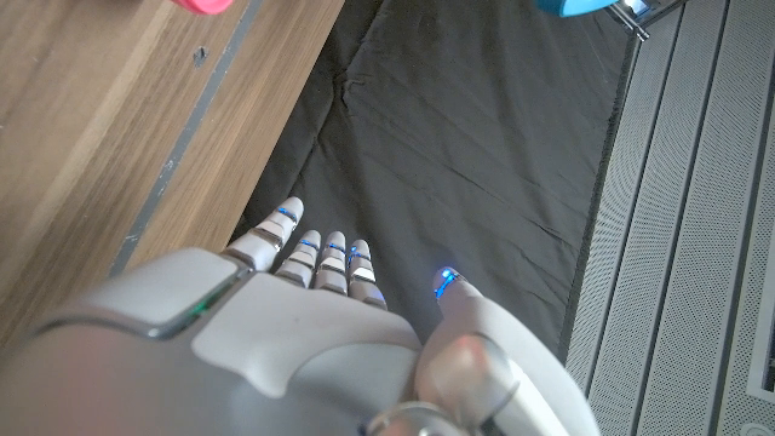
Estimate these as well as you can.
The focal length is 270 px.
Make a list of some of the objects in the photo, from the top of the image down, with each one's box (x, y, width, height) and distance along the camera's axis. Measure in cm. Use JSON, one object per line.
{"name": "black fabric sheet", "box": [245, 0, 381, 350], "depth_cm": 67.0}
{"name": "grey perforated metal panel", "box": [589, 0, 136, 435], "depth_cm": 114.8}
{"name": "grey perforated metal panel", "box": [567, 13, 111, 378], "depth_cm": 141.4}

